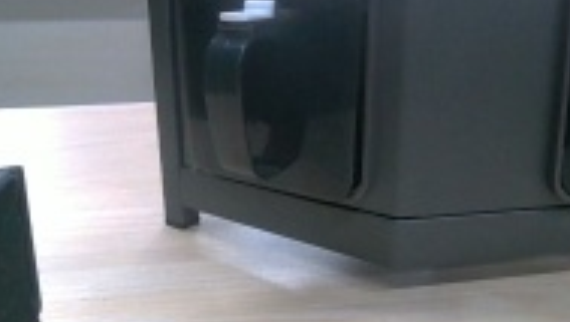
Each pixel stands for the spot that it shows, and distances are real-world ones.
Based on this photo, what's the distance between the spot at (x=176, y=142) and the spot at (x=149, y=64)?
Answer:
133 centimetres.
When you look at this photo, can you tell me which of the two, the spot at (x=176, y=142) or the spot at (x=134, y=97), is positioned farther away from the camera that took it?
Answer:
The spot at (x=134, y=97).
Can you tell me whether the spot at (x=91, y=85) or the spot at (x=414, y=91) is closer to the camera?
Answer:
The spot at (x=414, y=91).
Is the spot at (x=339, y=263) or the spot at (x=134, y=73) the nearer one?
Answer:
The spot at (x=339, y=263).
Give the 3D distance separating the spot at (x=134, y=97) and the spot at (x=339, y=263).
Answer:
139 centimetres.
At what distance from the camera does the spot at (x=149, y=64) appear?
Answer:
159 centimetres.
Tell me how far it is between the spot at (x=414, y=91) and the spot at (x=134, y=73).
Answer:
143 centimetres.
